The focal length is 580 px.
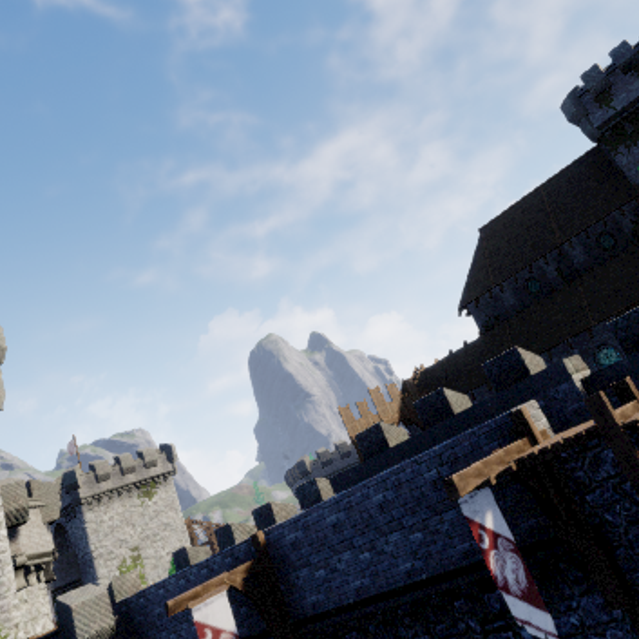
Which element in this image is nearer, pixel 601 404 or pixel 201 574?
pixel 601 404

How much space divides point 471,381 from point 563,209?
45.9 ft

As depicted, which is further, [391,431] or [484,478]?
[391,431]

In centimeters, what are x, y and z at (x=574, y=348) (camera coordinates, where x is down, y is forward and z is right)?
(161, 3588, 1624)

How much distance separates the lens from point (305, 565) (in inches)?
699

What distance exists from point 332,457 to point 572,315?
142 feet

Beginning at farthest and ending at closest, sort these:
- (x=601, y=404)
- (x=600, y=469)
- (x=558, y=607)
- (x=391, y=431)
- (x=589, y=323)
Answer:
(x=589, y=323) → (x=391, y=431) → (x=558, y=607) → (x=600, y=469) → (x=601, y=404)

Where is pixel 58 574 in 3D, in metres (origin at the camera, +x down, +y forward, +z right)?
(22.32, 57.69, -23.06)

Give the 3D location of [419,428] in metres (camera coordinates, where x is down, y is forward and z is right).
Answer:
(7.89, 45.08, 7.85)

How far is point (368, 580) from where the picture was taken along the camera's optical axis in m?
16.1

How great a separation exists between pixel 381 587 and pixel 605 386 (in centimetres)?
782

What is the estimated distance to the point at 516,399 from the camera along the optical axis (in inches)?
653

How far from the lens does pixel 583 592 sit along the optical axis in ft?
41.4

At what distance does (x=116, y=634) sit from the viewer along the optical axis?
2415 cm

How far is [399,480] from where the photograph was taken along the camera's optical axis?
1517 centimetres

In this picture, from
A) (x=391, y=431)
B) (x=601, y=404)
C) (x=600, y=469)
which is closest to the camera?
(x=601, y=404)

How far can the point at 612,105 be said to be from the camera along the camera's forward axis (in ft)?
116

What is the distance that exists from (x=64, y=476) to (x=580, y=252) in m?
50.1

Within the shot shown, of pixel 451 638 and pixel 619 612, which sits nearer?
pixel 619 612

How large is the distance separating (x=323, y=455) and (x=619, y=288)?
1820 inches

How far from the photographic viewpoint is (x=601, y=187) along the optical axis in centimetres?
3759

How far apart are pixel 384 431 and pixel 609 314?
20777 millimetres

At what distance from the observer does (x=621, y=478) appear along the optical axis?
11.8 m
